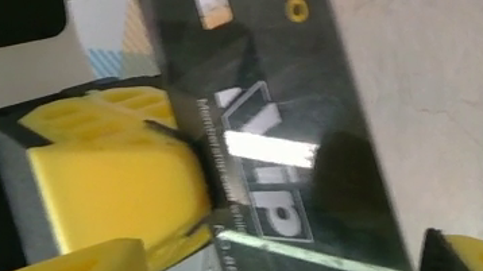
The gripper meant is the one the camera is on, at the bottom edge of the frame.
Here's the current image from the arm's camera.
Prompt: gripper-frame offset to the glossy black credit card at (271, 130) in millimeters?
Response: Left: 3 mm / up: 21 mm / forward: 11 mm

